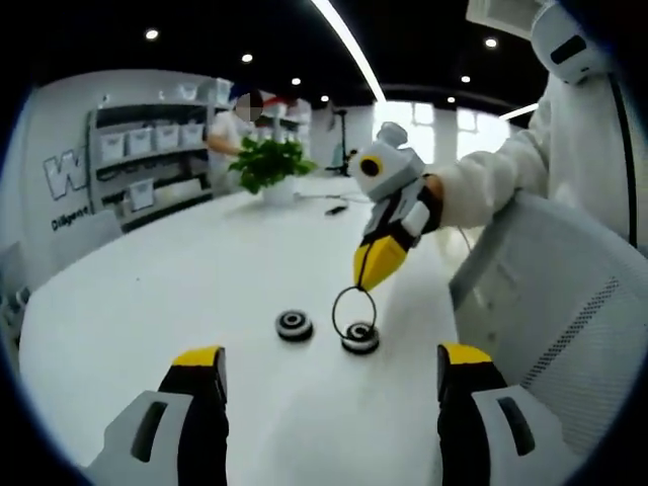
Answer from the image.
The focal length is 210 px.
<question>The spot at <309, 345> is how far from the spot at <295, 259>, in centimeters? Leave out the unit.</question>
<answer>22.0</answer>
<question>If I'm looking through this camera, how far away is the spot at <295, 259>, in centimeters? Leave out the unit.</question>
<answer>42.2</answer>
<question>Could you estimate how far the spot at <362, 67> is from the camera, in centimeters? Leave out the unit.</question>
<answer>250.4</answer>
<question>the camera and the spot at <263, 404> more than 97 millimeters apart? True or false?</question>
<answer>true</answer>
